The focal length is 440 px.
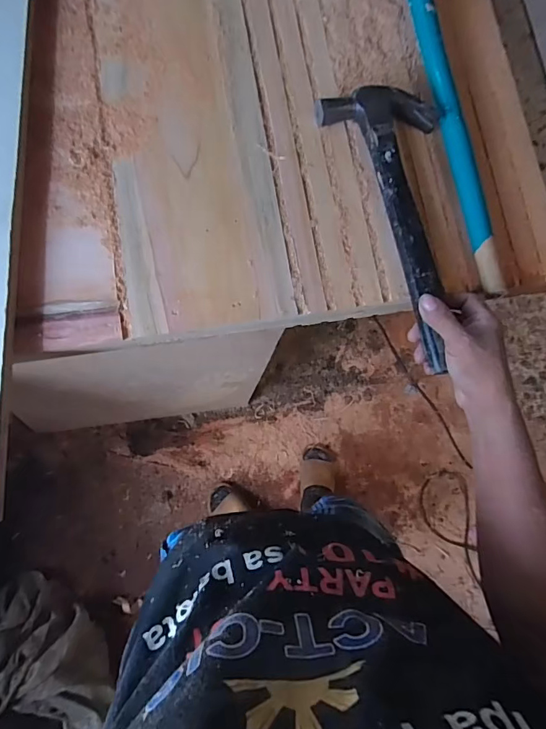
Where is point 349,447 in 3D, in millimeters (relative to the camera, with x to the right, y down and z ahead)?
(236, 255, 1356)

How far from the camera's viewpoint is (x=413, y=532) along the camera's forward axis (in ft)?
4.287

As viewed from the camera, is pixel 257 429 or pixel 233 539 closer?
pixel 233 539

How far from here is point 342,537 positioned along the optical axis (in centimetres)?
38.6

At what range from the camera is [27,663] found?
3.128 feet

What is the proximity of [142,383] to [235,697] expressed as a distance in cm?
84.6

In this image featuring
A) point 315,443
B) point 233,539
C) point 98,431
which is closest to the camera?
point 233,539

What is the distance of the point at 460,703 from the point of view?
0.206 meters

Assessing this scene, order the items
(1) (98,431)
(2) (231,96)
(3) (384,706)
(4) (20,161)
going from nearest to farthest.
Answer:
(3) (384,706) < (4) (20,161) < (2) (231,96) < (1) (98,431)

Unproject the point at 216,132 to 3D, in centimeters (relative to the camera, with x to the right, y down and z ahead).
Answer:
(-6.3, -25.7, 48.7)

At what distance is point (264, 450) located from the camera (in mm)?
1334

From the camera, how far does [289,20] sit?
20.66 inches

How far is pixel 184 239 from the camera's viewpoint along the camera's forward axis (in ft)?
1.526

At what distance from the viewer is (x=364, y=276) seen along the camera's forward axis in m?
0.478

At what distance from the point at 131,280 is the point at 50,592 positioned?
1018 mm

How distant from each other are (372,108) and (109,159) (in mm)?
296

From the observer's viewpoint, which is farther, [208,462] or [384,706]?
[208,462]

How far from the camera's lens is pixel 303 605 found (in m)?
0.294

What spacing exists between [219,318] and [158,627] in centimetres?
27.6

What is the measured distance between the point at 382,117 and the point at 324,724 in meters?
0.540

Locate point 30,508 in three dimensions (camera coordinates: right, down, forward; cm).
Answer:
(-61.9, 36.6, 111.7)

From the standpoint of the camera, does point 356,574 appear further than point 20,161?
No

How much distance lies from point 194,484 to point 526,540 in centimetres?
105.4
